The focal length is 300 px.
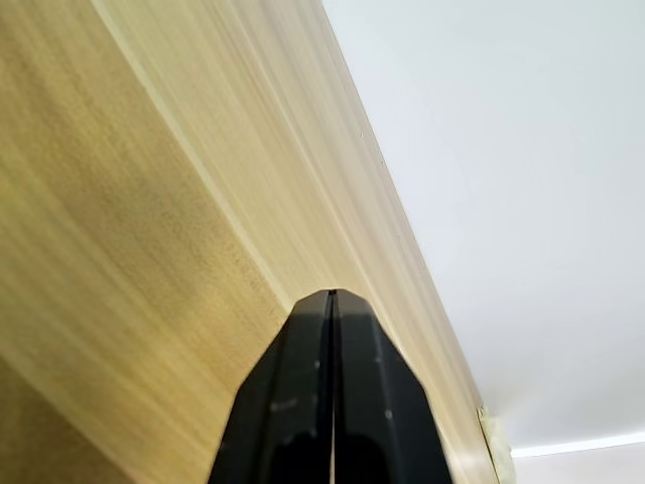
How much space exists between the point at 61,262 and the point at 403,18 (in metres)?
0.531

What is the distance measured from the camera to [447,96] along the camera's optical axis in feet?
1.587

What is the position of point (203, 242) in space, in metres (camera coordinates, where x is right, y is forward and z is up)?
(-0.044, 0.108, 0.007)

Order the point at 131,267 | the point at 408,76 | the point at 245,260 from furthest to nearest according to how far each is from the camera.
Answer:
the point at 408,76, the point at 245,260, the point at 131,267

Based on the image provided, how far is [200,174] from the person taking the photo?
0.117 metres

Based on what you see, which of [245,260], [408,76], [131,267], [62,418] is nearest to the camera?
[62,418]

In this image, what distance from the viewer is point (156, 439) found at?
0.078m

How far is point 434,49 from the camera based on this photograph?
1.479 feet

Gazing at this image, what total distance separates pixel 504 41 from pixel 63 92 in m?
0.534

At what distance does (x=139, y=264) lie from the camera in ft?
0.283

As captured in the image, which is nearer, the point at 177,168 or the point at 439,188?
the point at 177,168

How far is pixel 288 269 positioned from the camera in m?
0.158

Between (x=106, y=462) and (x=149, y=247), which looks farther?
(x=149, y=247)

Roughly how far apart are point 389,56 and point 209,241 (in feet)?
1.619

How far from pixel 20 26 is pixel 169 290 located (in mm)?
77

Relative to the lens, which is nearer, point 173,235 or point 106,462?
point 106,462

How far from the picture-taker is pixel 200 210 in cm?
11.1

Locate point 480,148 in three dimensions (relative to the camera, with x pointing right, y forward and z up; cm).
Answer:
(25.9, 52.0, 19.3)

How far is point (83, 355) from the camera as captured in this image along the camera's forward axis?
0.068 metres

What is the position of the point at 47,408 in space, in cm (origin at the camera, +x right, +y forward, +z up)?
(-5.6, 6.0, -2.9)

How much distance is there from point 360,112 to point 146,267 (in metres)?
0.481

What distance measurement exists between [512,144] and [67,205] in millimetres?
593

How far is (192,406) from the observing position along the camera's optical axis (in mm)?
89
